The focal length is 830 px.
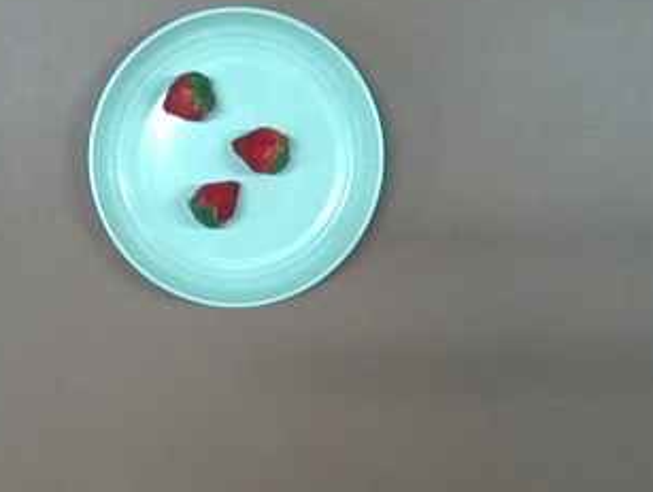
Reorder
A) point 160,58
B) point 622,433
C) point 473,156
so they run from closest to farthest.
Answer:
point 160,58
point 473,156
point 622,433

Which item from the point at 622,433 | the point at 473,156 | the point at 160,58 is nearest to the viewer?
the point at 160,58

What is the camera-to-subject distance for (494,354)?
2.041ft

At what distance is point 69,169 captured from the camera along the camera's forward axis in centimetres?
56.9

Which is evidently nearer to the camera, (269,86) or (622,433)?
(269,86)

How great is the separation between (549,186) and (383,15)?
0.166 m

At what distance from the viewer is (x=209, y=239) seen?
57.9 centimetres

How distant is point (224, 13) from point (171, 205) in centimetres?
13.2

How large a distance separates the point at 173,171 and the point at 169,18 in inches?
4.05

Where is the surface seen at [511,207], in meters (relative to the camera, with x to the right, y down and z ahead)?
(0.128, -0.026, 0.609)

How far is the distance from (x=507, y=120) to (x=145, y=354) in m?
0.304

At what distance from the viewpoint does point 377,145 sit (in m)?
0.568

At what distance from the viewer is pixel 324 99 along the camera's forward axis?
1.888 feet

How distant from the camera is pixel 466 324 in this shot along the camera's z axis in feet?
2.023

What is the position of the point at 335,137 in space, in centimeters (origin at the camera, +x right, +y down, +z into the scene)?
(0.4, -7.4, 58.0)

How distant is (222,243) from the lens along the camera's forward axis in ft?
1.905

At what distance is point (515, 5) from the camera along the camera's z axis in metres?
0.591

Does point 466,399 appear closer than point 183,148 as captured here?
No

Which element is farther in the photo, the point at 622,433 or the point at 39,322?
the point at 622,433

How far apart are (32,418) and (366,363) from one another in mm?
253

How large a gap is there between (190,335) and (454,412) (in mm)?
205

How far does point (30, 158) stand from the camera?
1.852ft

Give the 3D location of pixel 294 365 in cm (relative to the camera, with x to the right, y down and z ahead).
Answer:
(-2.4, 8.8, 60.6)
